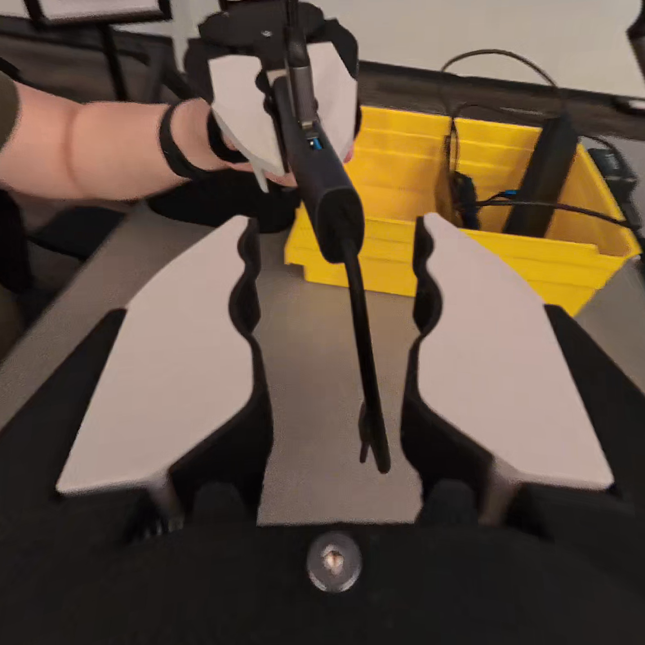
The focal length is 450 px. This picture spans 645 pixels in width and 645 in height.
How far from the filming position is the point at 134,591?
0.179 feet

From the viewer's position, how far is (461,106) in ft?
8.21

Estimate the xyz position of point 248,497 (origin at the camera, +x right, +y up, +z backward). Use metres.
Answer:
(-0.048, -0.111, -0.329)

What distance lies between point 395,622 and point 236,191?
0.51 metres

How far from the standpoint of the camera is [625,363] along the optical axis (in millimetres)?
412

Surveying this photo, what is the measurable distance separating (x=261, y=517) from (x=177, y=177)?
286 mm

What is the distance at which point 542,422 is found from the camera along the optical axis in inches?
2.82

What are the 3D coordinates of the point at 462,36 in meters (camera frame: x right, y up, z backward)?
(0.834, 1.706, -2.410)

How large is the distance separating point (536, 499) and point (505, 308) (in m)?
0.04

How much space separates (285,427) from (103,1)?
2.839 feet

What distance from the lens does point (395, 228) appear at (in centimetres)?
37.0

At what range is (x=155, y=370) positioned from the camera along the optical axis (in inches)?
3.23

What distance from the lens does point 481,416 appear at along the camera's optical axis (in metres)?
0.07

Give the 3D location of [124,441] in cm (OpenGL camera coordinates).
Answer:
(-2.9, -1.6, -7.2)

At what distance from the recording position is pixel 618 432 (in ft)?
0.23

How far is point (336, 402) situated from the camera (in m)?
0.38
